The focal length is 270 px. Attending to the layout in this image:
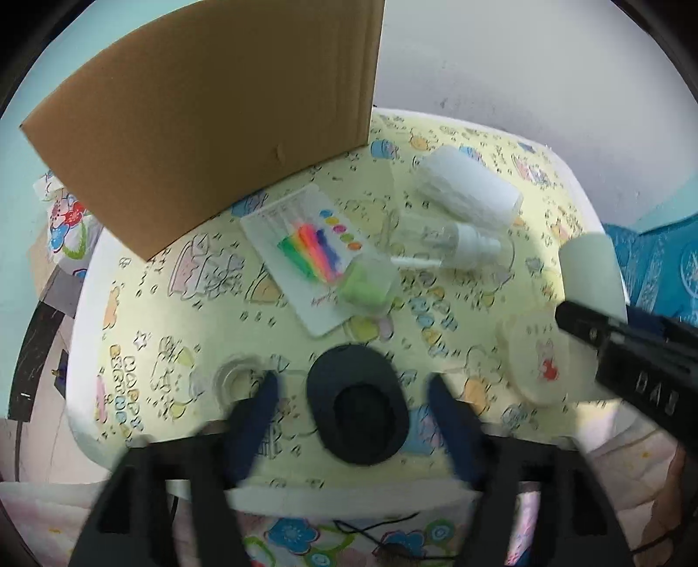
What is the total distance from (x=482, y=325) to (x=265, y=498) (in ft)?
0.584

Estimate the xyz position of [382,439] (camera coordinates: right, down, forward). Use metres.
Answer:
(0.017, 0.085, 0.133)

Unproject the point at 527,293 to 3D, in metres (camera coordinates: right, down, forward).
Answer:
(0.135, 0.004, 0.175)

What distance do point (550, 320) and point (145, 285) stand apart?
1.040ft

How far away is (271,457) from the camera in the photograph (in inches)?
4.98

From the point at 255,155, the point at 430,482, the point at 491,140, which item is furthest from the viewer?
the point at 491,140

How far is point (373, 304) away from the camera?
0.516 ft

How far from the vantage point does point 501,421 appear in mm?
141

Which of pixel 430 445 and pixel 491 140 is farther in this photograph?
pixel 491 140

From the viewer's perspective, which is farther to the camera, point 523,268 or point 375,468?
point 523,268

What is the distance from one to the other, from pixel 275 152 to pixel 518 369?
0.771ft

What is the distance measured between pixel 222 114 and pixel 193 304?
0.126 meters

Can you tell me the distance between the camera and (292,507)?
0.112m

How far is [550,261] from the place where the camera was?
182mm

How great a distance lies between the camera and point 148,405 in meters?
0.130

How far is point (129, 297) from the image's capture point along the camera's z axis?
0.524ft

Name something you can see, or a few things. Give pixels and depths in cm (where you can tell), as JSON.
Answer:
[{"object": "clear tape ring", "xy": [237, 377]}, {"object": "brown cardboard box", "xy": [209, 117], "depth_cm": 11.9}, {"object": "green eraser case", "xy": [366, 284], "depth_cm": 15.9}, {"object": "round bunny compact", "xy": [536, 357]}]

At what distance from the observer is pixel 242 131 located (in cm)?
14.3
